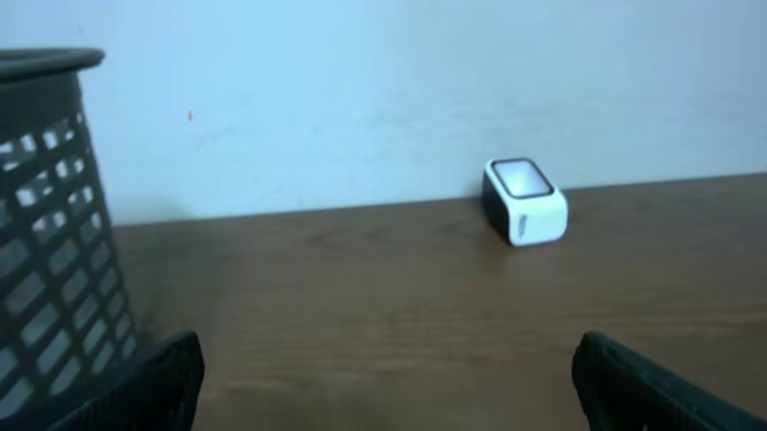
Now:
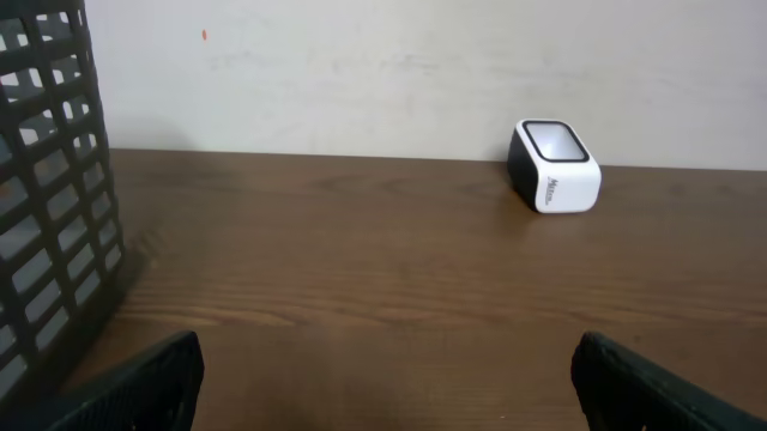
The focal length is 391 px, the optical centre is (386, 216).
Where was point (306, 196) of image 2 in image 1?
[298, 255]
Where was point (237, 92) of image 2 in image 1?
[226, 163]
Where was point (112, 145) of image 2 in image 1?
[115, 223]
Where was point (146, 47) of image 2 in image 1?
[139, 132]
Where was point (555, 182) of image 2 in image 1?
[525, 217]
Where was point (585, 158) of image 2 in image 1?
[550, 191]
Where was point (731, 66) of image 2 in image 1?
[674, 89]
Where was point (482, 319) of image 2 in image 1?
[466, 360]
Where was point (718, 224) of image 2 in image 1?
[682, 237]
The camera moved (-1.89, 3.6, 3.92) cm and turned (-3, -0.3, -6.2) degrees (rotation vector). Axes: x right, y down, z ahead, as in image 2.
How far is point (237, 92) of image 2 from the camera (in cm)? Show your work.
In image 1: (226, 163)
Lens distortion: small
Without the rotation = (226, 163) rotated by (3, 0.3, 6.2) degrees = (235, 125)
Disparity in y = 125 − 92 = 33 px
Pixels from centre = 125 − 216 = -91 px
Depth = (focal length × move down − pixels from centre × move ahead) / disparity = (391 × 3.6 − (-91) × 3.92) / 33 = (1407.6 − (-356.72)) / 33 = 1764.32 / 33 = 53.5 cm
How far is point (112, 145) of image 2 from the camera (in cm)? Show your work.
In image 1: (115, 223)
Lens distortion: small
Without the rotation = (115, 223) rotated by (3, 0.3, 6.2) degrees = (119, 173)
Disparity in y = 173 − 145 = 28 px
Pixels from centre = 173 − 216 = -43 px
Depth = (focal length × move down − pixels from centre × move ahead) / disparity = (391 × 3.6 − (-43) × 3.92) / 28 = (1407.6 − (-168.56)) / 28 = 1576.16 / 28 = 56.3 cm
